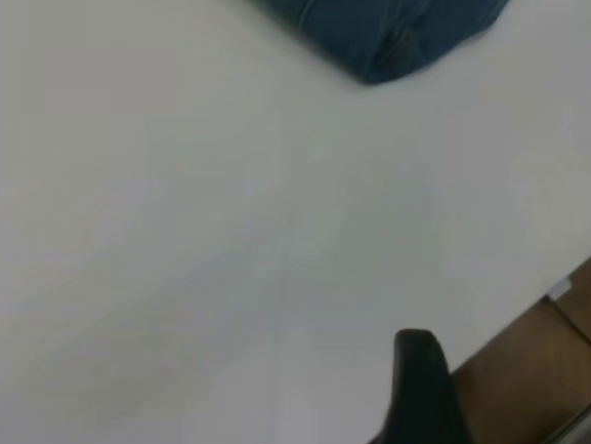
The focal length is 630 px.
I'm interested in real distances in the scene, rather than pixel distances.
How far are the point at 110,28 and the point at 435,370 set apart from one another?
0.457 meters

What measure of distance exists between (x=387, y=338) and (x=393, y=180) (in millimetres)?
114

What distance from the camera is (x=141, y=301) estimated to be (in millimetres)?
406

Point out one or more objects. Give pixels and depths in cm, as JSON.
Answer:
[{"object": "pants", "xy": [389, 18], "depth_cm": 46.2}, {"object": "brown floor", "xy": [579, 327], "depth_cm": 117.4}]

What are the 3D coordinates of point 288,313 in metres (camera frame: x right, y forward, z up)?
(-0.005, 0.403, -0.059)

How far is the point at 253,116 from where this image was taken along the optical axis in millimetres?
463

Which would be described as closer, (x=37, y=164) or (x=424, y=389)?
(x=424, y=389)

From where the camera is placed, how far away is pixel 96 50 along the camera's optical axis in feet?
1.591

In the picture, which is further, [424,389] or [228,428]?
[228,428]

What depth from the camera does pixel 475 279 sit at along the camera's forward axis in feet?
1.359

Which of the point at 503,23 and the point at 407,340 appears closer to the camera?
the point at 407,340

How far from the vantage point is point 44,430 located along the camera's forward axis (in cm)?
37.5

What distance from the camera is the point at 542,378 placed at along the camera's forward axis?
113.5cm

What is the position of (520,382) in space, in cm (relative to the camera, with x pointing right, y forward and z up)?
(41.0, 113.3, -29.4)

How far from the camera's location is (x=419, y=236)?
16.80 inches

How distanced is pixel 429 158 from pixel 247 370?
198 millimetres

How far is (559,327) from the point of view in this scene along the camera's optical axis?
117.3cm

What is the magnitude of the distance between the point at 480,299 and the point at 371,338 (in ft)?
0.255
